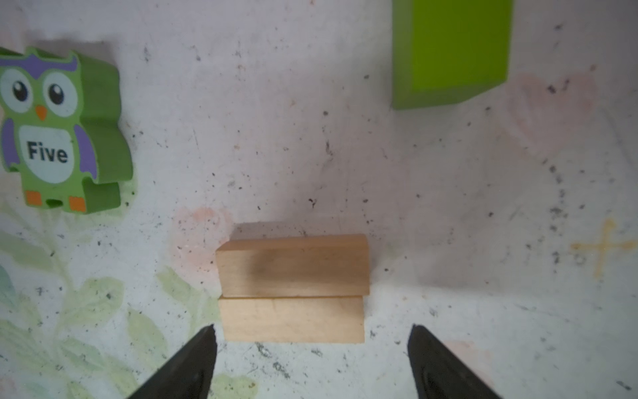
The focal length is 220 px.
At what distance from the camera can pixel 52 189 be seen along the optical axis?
11.0cm

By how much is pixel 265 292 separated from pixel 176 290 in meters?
0.065

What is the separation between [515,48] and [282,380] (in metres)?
0.198

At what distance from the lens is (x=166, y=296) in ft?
0.453

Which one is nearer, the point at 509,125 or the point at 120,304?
the point at 509,125

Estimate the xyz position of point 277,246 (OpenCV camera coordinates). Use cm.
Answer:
(-1.7, 1.6, 10.9)

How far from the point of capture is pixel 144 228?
0.130 meters

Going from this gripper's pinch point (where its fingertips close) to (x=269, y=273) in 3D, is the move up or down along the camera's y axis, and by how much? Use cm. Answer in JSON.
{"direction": "up", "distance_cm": 2.2}

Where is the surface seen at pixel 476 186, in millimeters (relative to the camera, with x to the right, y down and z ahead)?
(76, -11, 104)

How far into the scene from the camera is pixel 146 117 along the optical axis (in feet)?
0.381

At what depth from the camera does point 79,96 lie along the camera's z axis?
0.326ft

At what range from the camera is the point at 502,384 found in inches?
4.84

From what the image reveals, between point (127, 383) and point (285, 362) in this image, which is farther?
point (127, 383)

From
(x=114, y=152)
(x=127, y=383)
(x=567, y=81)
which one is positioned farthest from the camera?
(x=127, y=383)

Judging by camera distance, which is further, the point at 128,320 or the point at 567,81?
the point at 128,320

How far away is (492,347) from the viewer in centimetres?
11.9

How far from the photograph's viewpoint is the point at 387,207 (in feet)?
0.364

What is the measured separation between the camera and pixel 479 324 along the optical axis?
0.386 ft

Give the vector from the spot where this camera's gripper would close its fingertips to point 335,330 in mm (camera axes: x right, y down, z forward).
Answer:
(12, 5, 17)

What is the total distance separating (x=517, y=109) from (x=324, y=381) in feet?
0.543

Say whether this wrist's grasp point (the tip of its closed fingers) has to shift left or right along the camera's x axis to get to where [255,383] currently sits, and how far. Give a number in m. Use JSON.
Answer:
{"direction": "left", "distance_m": 0.036}

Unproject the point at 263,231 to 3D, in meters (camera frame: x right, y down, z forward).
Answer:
(-0.027, 0.010, 0.121)

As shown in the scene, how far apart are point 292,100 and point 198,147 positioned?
0.176 feet

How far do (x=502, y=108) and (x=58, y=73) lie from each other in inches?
7.64

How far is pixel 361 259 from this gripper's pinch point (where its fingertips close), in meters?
0.039

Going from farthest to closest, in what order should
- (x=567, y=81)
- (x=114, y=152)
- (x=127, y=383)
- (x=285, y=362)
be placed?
1. (x=127, y=383)
2. (x=285, y=362)
3. (x=114, y=152)
4. (x=567, y=81)

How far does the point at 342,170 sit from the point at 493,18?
68 millimetres
